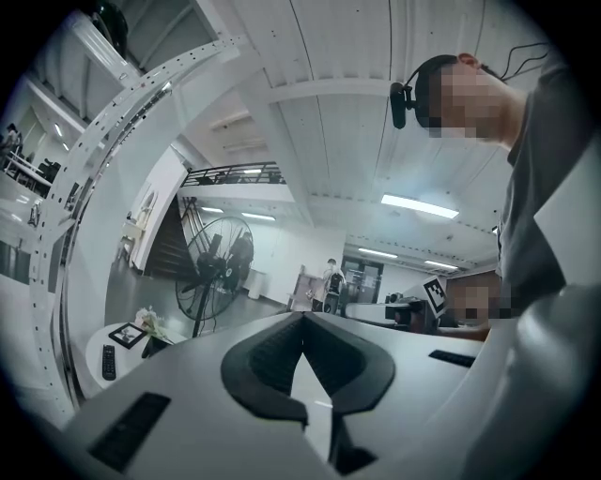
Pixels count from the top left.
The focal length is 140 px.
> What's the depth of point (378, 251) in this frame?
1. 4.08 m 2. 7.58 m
1
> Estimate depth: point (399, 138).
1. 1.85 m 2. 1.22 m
2
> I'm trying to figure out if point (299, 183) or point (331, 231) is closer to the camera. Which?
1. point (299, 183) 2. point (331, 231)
1
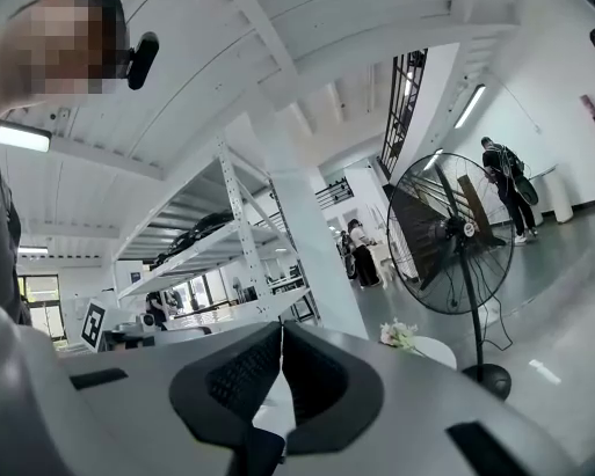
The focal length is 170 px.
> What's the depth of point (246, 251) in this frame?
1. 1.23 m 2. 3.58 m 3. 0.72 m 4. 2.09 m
3
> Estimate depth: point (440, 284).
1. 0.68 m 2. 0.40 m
1
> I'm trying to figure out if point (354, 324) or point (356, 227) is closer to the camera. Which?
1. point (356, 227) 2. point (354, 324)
2
